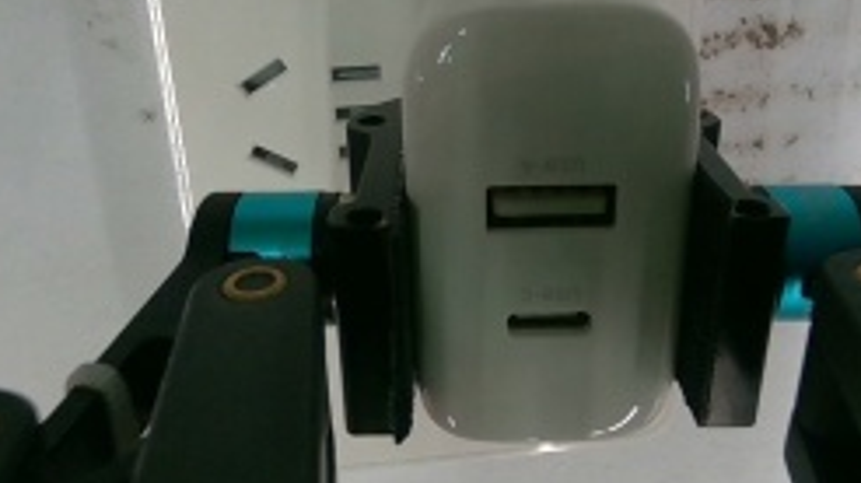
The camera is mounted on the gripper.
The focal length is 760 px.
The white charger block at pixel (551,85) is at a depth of 0.08 m.
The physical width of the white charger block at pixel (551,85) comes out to 0.03 m.
